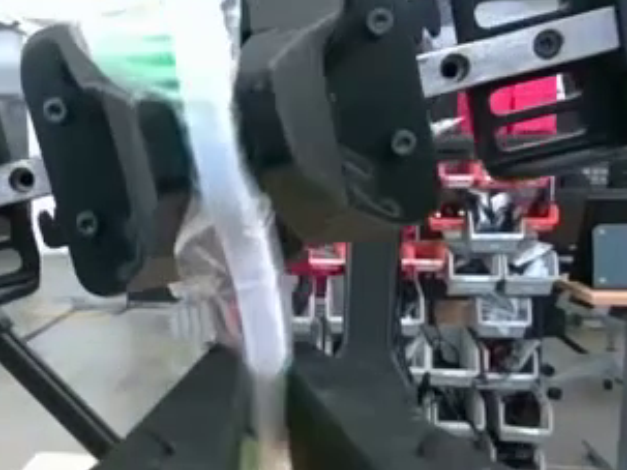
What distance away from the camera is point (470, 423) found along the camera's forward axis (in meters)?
2.118

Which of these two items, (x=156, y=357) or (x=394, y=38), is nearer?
(x=394, y=38)

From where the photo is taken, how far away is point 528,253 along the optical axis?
6.738ft

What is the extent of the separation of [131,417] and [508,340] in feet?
5.077

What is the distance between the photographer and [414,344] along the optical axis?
6.891ft

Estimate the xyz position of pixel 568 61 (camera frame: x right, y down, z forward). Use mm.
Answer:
(55, -38, 159)

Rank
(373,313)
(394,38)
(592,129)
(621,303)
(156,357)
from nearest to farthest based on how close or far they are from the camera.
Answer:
(394,38) → (592,129) → (373,313) → (621,303) → (156,357)

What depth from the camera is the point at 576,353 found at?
11.688 feet

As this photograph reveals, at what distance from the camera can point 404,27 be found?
140mm

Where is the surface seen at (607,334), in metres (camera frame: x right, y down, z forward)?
(1.535, 0.534, 3.851)

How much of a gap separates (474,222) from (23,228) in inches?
77.19

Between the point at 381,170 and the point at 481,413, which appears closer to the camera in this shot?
the point at 381,170

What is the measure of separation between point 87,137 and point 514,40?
9.5 cm

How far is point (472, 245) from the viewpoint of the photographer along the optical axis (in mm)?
2038

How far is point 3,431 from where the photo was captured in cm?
257.5

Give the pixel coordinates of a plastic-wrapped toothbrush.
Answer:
(214, 189)

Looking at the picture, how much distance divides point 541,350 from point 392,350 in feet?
5.743

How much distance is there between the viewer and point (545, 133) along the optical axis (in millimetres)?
172
